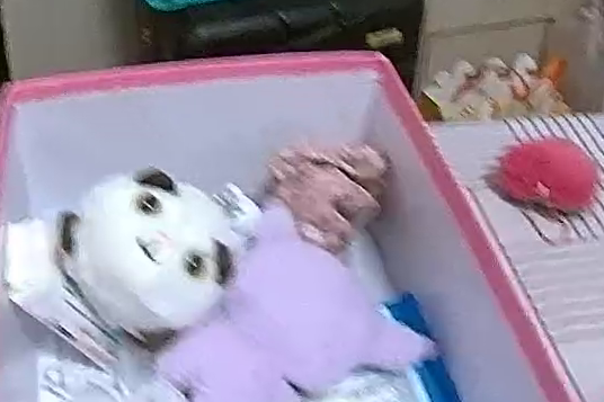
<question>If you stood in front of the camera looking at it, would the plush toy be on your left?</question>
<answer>no</answer>
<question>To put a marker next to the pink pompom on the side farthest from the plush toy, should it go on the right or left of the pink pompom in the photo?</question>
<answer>right</answer>
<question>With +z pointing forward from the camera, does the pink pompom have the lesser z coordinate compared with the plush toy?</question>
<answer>no</answer>
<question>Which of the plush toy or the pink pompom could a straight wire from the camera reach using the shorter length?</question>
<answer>the plush toy</answer>
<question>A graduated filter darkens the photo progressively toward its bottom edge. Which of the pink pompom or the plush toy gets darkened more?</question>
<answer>the plush toy</answer>
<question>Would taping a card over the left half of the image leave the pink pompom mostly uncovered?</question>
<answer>yes</answer>
